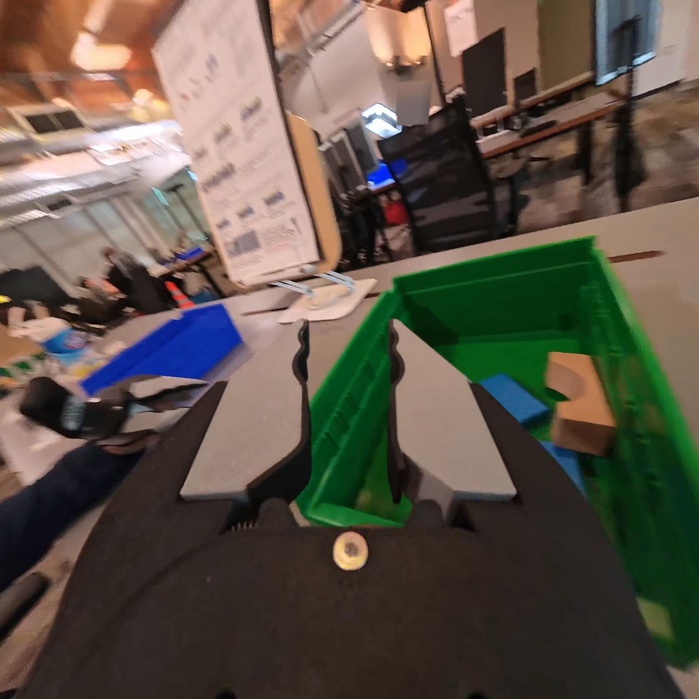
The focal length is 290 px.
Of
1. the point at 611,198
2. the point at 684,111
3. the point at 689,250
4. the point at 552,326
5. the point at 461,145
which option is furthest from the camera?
the point at 684,111

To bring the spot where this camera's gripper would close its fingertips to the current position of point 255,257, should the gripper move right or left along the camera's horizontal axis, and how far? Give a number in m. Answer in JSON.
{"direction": "left", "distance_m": 0.193}

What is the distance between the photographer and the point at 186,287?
14.792ft

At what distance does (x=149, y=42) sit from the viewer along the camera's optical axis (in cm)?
412.5

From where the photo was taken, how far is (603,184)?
171.4 centimetres

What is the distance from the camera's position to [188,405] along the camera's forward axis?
0.447 metres

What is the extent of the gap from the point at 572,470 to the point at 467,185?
58.44 inches

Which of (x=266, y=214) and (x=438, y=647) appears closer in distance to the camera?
(x=438, y=647)

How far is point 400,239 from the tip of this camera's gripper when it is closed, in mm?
3566

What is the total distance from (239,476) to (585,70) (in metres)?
6.754

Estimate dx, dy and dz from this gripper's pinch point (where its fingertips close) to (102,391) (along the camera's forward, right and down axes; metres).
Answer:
(0.255, -0.342, 0.073)

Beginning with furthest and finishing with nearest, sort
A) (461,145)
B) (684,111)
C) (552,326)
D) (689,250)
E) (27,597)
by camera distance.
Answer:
(684,111), (461,145), (27,597), (689,250), (552,326)

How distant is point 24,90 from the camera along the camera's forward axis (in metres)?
3.604

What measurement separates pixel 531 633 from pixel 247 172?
64.2cm

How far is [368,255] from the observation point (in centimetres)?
264.1

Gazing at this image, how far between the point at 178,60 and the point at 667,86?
689.4 cm

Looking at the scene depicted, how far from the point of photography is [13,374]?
1.586 meters

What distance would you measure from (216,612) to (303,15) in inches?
256.83

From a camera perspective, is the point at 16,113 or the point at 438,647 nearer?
the point at 438,647

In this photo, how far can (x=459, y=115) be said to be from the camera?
3.738 feet

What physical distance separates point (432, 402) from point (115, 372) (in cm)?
81.0

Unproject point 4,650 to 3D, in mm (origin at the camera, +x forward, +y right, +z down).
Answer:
(1201, -1412, 1230)

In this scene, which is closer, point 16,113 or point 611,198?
point 611,198

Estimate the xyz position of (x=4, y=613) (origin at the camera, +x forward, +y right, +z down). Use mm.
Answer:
(421, -495, 380)

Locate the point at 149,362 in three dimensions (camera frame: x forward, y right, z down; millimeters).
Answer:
(551, -376, 24)

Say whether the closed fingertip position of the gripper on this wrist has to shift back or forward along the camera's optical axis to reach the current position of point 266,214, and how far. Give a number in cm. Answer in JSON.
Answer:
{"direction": "forward", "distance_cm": 39.0}

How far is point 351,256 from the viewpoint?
2443mm
